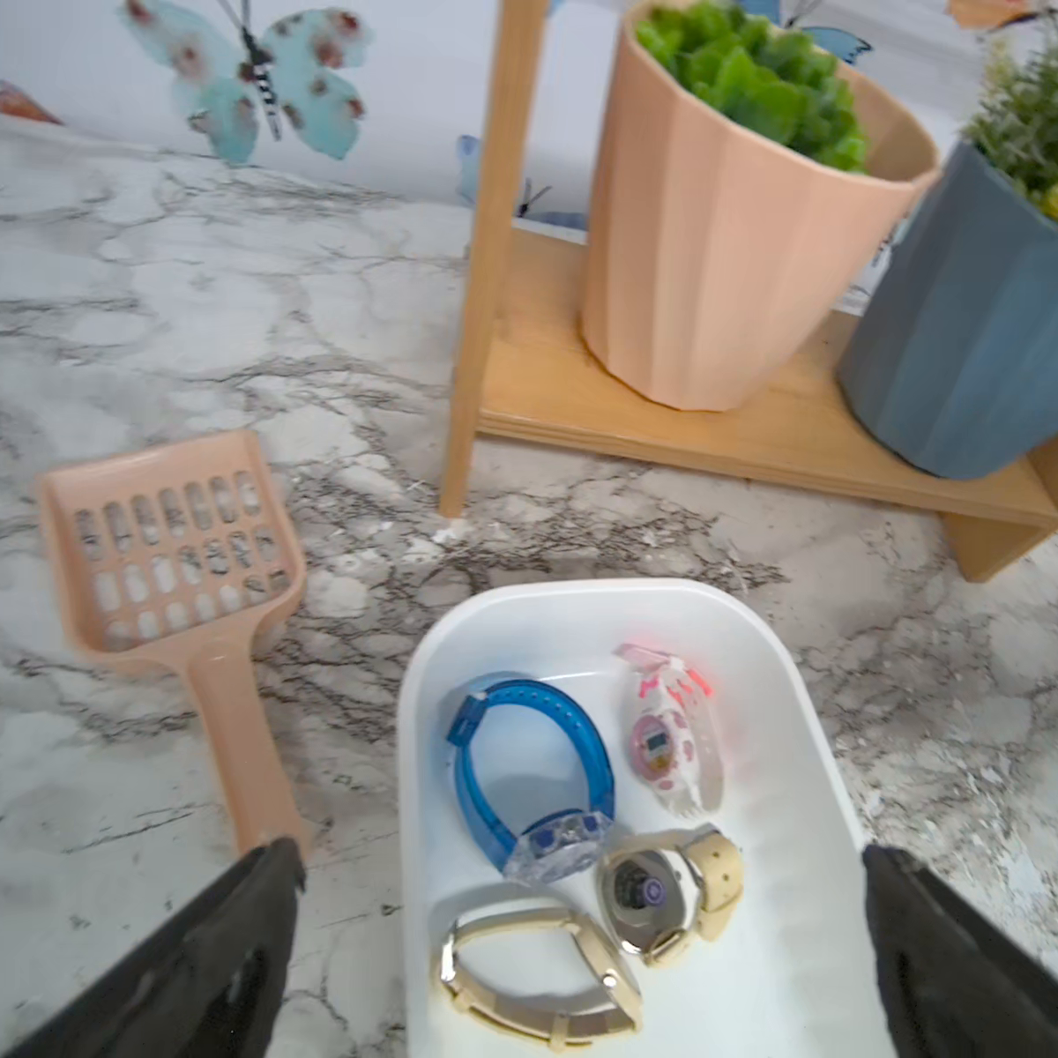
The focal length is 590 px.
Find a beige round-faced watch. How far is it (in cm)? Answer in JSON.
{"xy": [511, 1016], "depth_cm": 20.6}
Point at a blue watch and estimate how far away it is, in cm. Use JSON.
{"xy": [559, 846], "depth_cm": 21.7}
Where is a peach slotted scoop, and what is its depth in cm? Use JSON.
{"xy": [171, 541], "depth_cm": 27.5}
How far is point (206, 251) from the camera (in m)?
0.39
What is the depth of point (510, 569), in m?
0.32
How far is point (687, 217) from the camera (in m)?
0.22
